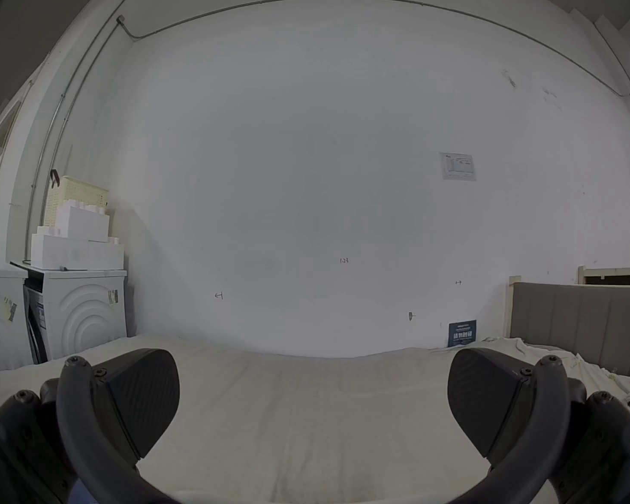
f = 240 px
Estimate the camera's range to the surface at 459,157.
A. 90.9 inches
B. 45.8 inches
B

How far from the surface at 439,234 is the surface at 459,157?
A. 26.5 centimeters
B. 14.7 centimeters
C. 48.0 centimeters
C

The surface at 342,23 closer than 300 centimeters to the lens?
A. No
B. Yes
B

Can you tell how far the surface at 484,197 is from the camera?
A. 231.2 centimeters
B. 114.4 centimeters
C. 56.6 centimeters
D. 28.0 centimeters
B

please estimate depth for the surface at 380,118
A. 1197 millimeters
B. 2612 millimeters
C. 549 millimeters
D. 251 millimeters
A

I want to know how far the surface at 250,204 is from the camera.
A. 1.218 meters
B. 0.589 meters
A

